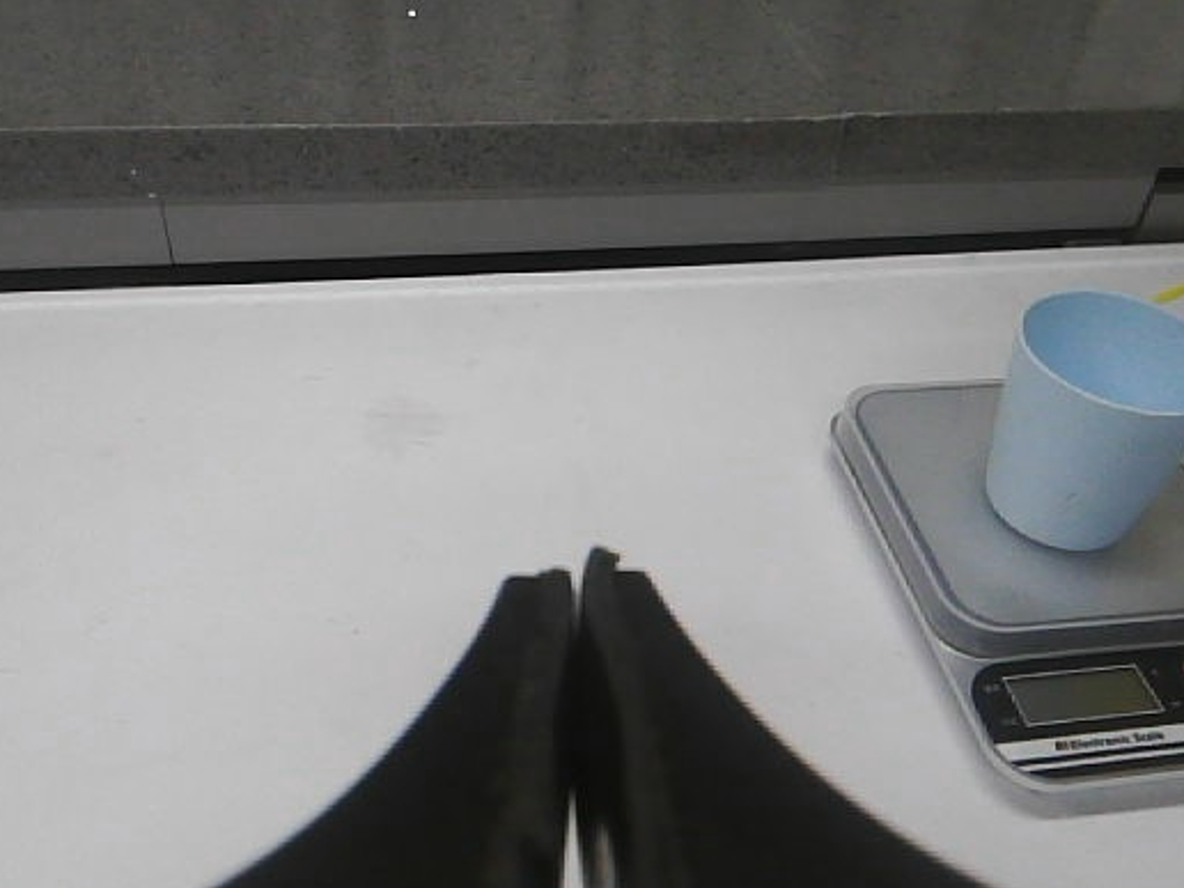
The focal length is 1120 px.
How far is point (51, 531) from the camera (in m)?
0.482
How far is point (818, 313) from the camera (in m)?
0.638
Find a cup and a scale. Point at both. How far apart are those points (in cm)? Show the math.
Cup: pixel (1100, 455), depth ≈ 40.9 cm
Scale: pixel (1130, 673), depth ≈ 42.5 cm
Difference across the image ≈ 8.5 cm
Depth difference = 42.5 - 40.9 = 1.6 cm
Straight-line distance = √(difference across the image² + depth difference²) = √(8.5² + 1.6²) = 8.6 cm
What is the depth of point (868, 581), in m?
0.481
